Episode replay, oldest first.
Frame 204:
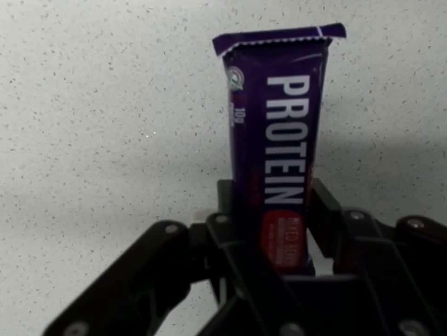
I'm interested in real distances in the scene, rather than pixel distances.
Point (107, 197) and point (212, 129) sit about 12 cm from each other.
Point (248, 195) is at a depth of 14 cm.
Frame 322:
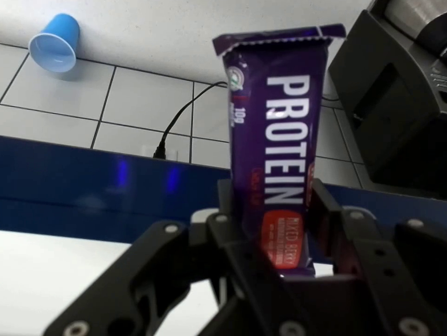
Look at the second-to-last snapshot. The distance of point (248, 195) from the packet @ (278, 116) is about 4 cm.
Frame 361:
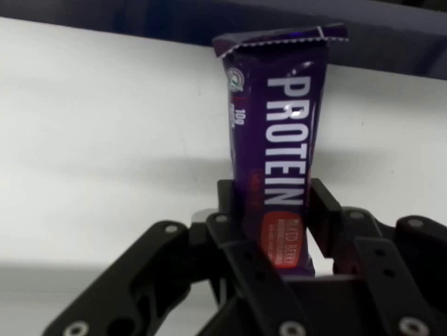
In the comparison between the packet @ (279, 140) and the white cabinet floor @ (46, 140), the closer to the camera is the packet.
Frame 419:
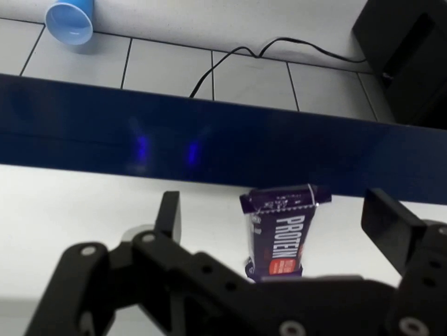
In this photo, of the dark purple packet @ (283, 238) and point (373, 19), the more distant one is point (373, 19).
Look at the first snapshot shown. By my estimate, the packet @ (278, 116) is 13 cm from the camera.
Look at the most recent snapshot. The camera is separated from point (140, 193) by 21 cm.
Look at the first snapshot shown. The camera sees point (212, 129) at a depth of 30 cm.
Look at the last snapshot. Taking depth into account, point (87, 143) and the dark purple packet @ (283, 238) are 14 cm apart.
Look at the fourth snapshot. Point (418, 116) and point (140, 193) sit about 57 cm from each other.
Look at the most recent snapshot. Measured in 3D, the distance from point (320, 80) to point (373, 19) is 18 cm.
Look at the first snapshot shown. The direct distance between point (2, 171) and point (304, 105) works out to 30 cm.
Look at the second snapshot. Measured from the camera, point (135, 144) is 70 cm away.
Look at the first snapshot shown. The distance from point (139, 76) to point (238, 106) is 18 cm.
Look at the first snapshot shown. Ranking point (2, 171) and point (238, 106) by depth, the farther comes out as point (2, 171).
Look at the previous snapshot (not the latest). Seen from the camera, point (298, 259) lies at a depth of 16 cm.
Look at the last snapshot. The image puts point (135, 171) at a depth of 20 cm.
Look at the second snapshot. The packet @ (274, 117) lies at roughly 13 cm from the camera.
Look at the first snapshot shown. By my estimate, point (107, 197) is 32 cm from the camera.
